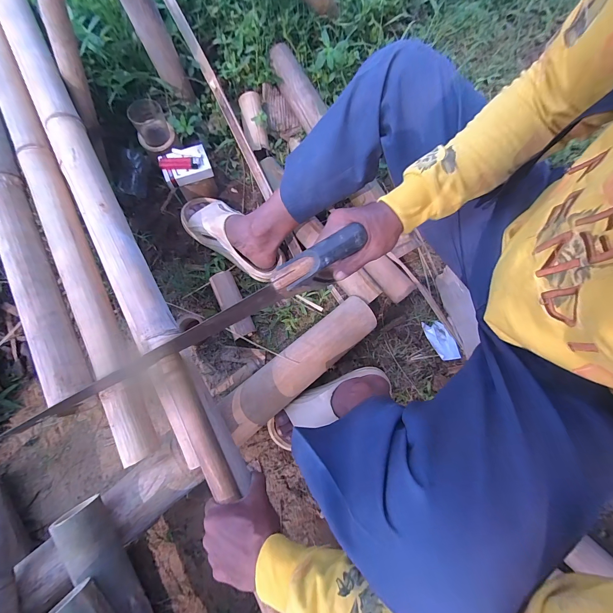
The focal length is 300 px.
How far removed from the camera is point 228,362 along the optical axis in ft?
2.147

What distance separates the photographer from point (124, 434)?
1.415 ft

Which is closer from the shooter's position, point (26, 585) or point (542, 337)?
point (542, 337)

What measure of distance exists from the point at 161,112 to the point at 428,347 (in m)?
0.790

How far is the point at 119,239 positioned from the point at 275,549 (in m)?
0.468

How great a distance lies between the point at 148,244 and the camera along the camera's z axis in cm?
71.5

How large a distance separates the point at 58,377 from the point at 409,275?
0.659 meters

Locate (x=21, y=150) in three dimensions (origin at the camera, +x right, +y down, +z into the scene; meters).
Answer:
(-0.504, -0.277, 0.529)

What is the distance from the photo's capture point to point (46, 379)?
43.0 cm

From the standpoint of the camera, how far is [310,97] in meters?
0.714

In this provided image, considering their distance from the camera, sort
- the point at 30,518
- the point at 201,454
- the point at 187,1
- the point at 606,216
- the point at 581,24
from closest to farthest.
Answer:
the point at 606,216, the point at 581,24, the point at 201,454, the point at 30,518, the point at 187,1

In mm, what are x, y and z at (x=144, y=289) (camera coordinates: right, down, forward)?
(-243, -25, 449)

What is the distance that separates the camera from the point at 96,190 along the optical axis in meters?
0.474

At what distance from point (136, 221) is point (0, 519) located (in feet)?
1.913

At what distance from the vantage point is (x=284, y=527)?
0.584 m

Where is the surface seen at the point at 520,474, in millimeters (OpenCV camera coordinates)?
(169, 132, 235)

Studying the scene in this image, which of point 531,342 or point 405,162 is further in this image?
point 405,162

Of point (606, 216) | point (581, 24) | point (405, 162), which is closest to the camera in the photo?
point (606, 216)

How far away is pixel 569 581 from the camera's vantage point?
0.194 meters

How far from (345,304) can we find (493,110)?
15.49 inches

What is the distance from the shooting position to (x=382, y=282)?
2.161 feet

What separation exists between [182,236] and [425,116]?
0.574m

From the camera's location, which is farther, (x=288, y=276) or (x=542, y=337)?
(x=288, y=276)
